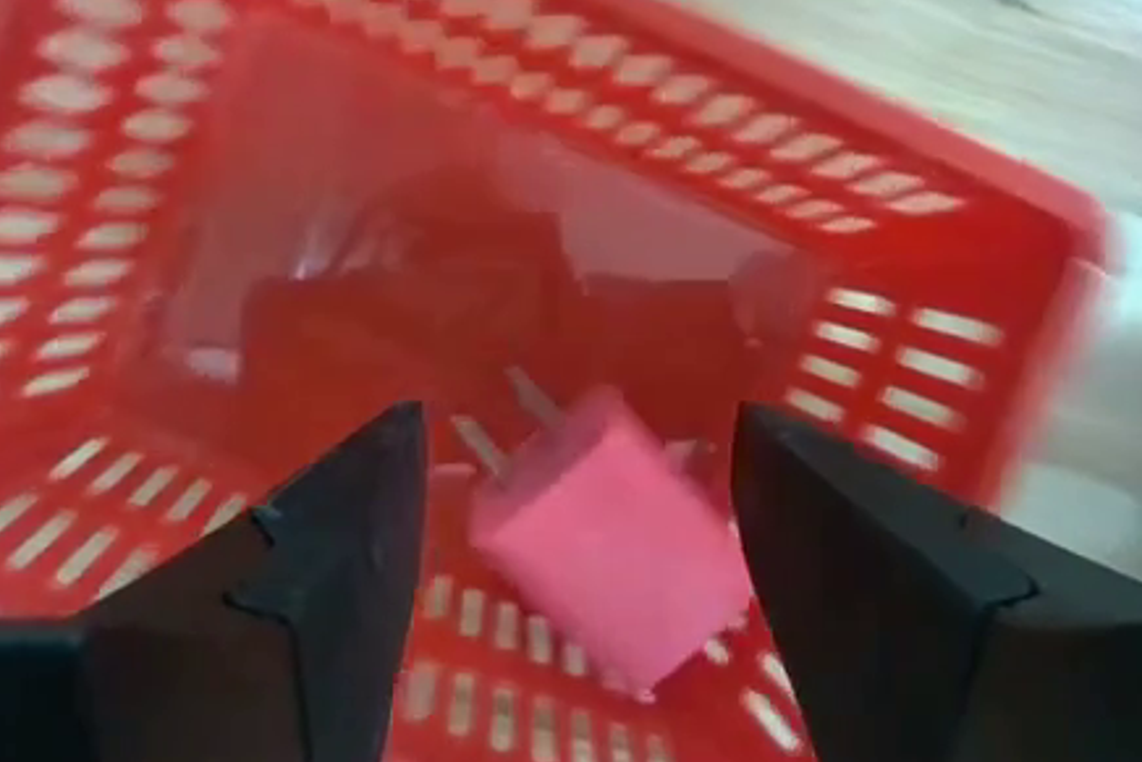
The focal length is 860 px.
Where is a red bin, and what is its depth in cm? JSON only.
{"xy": [100, 229], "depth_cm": 14.7}
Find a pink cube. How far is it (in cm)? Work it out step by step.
Pixel: (611, 543)
Edge pixels: (542, 611), (691, 480)
Span in pixels = sqrt((691 - 542)^2 + (611 - 480)^2) = 198 px
Physical span: about 3.3 cm
Distance = focal length * physical span / span in pixels = 860 * 3.3 / 198 = 14.3 cm
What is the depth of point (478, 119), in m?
0.17
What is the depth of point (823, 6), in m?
0.17
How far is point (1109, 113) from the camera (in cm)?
17.4
